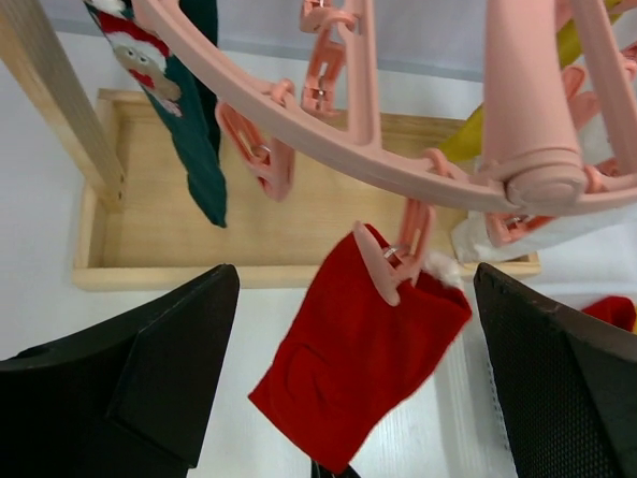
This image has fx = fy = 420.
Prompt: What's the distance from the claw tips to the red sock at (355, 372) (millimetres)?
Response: 122

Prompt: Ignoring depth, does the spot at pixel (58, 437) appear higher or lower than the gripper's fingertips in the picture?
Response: lower

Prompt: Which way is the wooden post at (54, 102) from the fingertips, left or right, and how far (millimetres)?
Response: left: 217

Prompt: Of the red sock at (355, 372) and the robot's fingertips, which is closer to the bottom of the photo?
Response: the red sock at (355, 372)

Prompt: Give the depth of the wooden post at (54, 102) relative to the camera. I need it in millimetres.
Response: 302

